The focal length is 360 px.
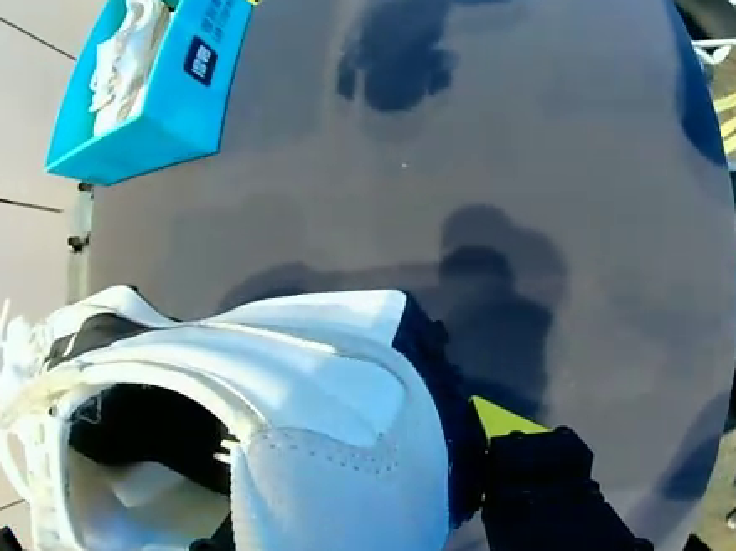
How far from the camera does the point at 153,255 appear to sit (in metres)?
0.445

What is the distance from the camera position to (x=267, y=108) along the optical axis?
1.305ft

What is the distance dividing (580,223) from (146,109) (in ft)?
1.502

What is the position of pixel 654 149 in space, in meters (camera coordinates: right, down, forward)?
(0.305, -0.137, 0.273)

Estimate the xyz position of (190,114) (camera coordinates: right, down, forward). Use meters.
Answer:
(-0.218, -0.185, 0.353)

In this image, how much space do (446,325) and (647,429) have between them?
0.263m

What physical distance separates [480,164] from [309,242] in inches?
7.65

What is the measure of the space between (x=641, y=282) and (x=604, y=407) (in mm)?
137

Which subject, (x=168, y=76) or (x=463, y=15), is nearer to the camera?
(x=168, y=76)

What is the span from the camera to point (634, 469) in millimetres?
271

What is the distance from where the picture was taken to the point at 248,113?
0.405 metres

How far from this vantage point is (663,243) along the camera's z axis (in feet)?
0.893

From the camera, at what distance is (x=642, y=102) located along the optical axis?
27.5 centimetres

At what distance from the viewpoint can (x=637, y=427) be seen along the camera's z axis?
0.274 meters

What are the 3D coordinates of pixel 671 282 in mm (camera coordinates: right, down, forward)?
(311, 10, 269)

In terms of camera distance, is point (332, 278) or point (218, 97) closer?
point (332, 278)

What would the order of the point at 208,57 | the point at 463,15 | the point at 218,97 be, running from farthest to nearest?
the point at 218,97
the point at 208,57
the point at 463,15

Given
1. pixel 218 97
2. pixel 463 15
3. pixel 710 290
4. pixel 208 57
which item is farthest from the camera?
pixel 218 97

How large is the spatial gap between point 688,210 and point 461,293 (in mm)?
275

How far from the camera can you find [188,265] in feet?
1.389

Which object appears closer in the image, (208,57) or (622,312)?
(622,312)

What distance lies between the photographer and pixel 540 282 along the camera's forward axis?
31.1cm

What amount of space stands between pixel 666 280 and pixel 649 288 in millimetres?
24
